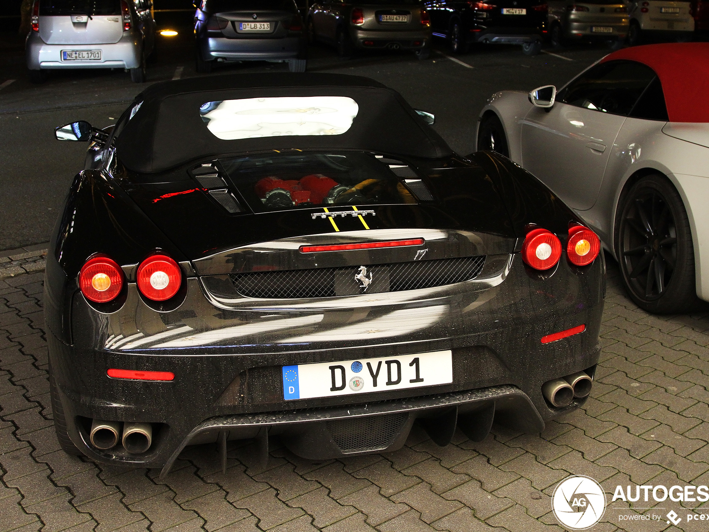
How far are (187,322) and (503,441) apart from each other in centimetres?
144

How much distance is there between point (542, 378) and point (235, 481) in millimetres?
1190

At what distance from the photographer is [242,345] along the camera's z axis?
8.48ft

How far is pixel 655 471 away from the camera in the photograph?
3.07m

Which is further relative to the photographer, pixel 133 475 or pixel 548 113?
pixel 548 113

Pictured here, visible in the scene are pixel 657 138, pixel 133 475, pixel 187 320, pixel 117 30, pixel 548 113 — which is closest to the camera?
pixel 187 320

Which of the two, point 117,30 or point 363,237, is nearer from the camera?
point 363,237

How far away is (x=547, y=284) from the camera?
9.49ft

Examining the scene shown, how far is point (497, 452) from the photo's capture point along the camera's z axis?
3239 mm

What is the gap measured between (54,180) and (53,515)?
5206 mm

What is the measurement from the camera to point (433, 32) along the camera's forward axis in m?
17.9

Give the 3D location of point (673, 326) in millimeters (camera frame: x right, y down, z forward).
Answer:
(1711, 326, 4427)

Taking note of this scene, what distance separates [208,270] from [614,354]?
91.1 inches

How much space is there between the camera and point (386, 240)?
274cm

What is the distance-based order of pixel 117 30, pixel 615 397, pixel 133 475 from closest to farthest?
pixel 133 475
pixel 615 397
pixel 117 30

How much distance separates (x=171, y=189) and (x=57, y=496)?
3.95 ft

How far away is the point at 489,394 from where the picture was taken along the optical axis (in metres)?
2.82

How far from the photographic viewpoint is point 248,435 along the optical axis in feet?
8.84

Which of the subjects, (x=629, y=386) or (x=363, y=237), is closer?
(x=363, y=237)

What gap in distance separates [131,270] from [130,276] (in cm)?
2

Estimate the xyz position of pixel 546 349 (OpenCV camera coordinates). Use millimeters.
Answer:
(672, 291, 2883)

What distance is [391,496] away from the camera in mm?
2953

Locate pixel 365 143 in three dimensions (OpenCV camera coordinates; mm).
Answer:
(51, -581, 3895)
